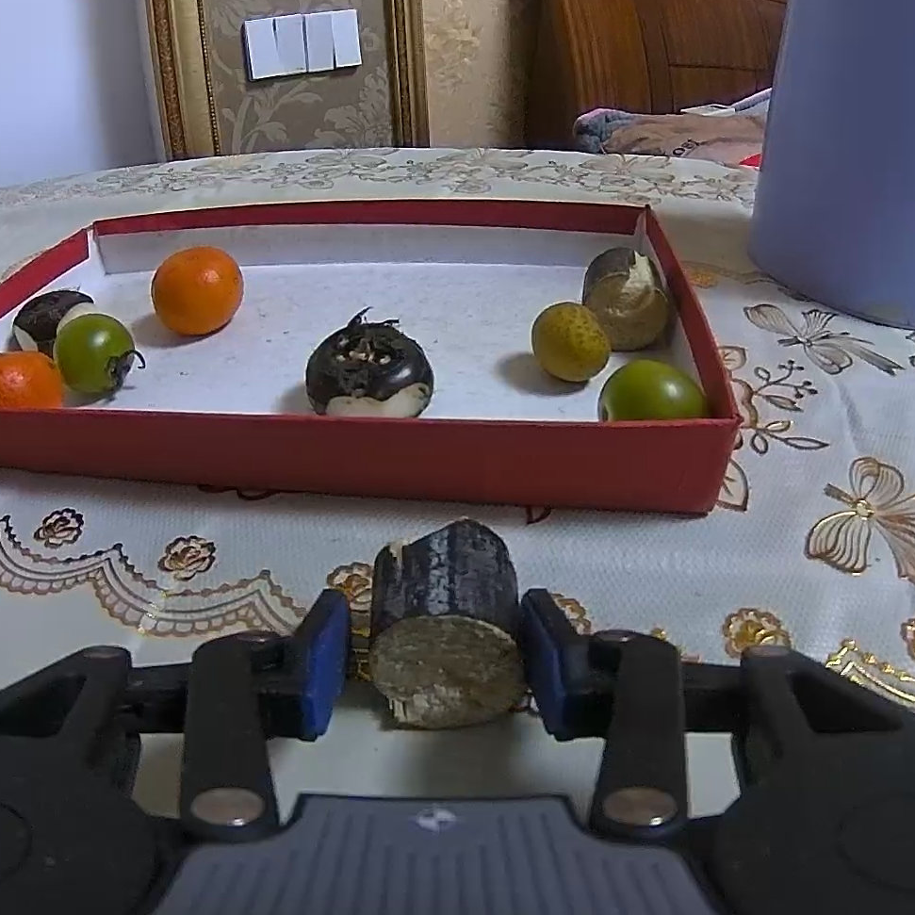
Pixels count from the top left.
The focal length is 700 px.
Q: If this photo were printed on clear film and viewed from the back, would the blue kettle be on the right or left of the yellow fruit at (571, 345)?
A: Left.
Q: After a 180-degree roll of the camera about its lens axis, is the yellow fruit at (571, 345) pictured to the left or right of the blue kettle?
A: Right.
Q: With y growing downward, would a filter keeping objects whose y is greater than the y of the yellow fruit at (571, 345) keep the blue kettle?
A: No.
